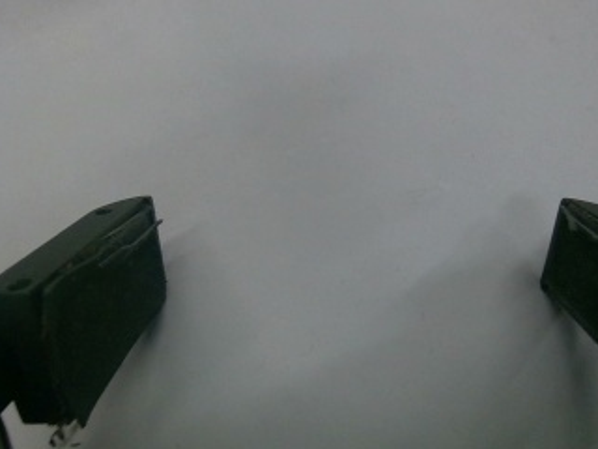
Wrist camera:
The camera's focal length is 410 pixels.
please estimate depth for the point at (335, 431)
I need it in cm. Just the number.
Answer: 11.1
Compare the depth of the point at (83, 131) and the point at (154, 324). Which is farther?
Answer: point at (83, 131)
what depth is the point at (550, 360) at
I need it in cm. Just the number.
Answer: 11.0
From the camera, how far is the point at (178, 137), in cm? Just the number.
Answer: 14.0
Need depth of the point at (4, 182) from the camera. I need it in cm. Just the number.
Answer: 14.1
What's the camera depth reading for the point at (281, 171), in cm? Just the number.
Answer: 13.3
